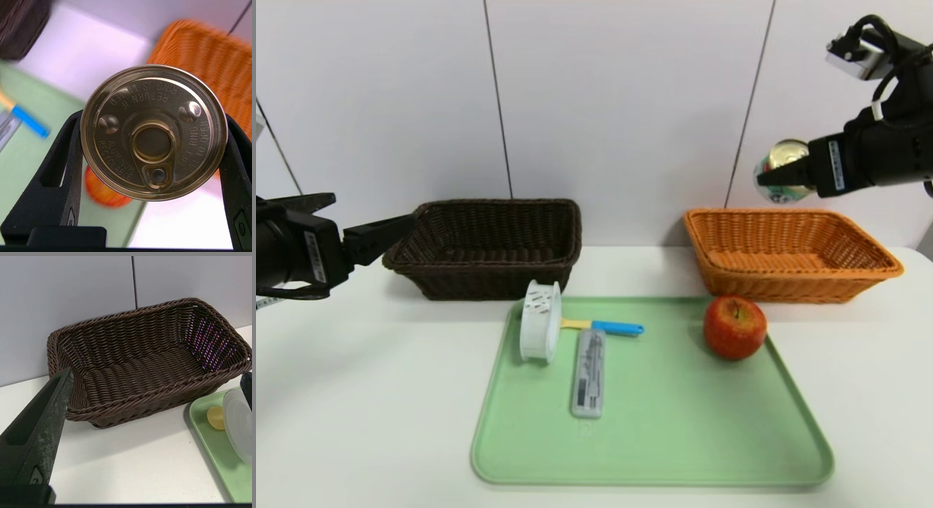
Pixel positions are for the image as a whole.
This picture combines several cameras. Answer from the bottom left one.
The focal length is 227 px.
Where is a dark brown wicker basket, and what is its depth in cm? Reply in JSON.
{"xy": [140, 374], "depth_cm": 44.0}
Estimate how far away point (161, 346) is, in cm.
47.5
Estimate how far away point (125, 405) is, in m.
0.29
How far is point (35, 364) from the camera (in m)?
0.45
